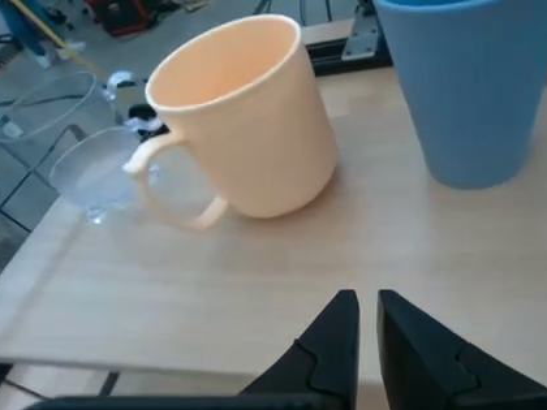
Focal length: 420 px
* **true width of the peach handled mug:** 101 millimeters.
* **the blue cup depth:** 158 millimeters.
